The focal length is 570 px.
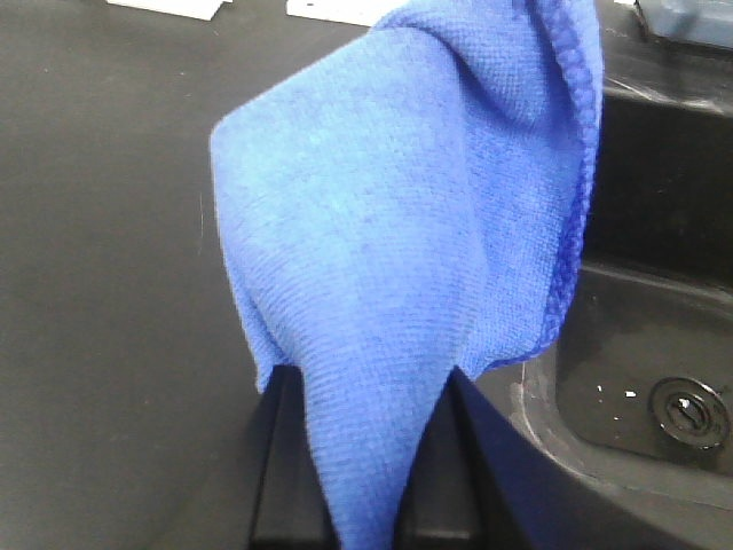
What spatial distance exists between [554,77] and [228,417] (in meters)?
0.303

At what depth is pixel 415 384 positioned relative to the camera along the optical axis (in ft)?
0.318

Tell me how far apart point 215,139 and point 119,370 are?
0.299m

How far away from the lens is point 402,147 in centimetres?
11.4

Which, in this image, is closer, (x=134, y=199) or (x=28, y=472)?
(x=28, y=472)

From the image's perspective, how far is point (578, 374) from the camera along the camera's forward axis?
0.689m

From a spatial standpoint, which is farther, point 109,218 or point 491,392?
point 109,218

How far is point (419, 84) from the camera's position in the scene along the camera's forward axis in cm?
10.9

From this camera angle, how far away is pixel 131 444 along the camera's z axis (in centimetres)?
34.3

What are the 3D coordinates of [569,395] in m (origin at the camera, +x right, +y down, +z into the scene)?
(0.237, 0.164, 0.666)

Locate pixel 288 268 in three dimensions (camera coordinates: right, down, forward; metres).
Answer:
(-0.015, 0.002, 0.107)

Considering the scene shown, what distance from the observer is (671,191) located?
2.141 feet

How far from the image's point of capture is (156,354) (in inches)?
14.94

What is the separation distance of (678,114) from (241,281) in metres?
0.597

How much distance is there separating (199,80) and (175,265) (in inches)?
9.49

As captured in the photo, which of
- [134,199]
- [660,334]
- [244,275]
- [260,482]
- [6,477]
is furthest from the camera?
[660,334]

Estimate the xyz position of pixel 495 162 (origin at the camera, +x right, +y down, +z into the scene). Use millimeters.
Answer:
(28, -21, 125)

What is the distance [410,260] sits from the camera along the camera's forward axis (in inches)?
4.17

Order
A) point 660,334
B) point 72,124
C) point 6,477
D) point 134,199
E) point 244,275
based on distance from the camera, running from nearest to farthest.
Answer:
point 244,275 < point 6,477 < point 134,199 < point 72,124 < point 660,334

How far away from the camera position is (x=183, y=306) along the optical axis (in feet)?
1.323

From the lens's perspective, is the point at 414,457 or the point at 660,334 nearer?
the point at 414,457

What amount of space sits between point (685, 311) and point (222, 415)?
2.070 feet

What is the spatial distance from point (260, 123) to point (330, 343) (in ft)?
0.154
